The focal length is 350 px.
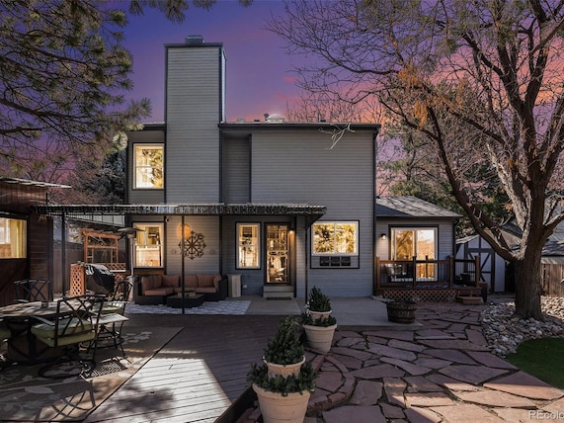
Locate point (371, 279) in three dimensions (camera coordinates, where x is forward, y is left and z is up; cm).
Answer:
(1109, -284, -214)

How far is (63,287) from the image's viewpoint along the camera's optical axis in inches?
292

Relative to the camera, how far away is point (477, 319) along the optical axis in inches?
333

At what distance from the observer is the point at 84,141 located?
6376 mm

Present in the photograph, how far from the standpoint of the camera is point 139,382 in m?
4.18

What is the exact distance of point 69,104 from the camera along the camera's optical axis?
6043 millimetres

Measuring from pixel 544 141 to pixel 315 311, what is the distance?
618 centimetres

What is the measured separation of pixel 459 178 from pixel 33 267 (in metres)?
10.6

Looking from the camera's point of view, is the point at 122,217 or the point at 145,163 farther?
the point at 122,217

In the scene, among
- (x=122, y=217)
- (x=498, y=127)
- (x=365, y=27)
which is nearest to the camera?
(x=365, y=27)

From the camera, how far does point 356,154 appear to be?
11125 mm

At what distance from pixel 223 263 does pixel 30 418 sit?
7.65m

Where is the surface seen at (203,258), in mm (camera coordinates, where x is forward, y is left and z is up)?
(10845, 2437, -1462)

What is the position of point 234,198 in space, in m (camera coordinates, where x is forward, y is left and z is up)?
(11.27, 1.54, 0.43)

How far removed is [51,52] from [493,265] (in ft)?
49.3

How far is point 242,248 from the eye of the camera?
11098 mm

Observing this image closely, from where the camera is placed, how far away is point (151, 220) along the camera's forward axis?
35.8 ft

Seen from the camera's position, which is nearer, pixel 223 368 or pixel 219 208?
pixel 223 368

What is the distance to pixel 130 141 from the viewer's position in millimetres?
11049

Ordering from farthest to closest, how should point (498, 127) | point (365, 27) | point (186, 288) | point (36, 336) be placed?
point (186, 288) → point (498, 127) → point (365, 27) → point (36, 336)

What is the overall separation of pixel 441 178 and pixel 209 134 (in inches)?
360

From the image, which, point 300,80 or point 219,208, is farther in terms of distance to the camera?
point 219,208

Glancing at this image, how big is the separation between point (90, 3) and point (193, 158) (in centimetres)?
589
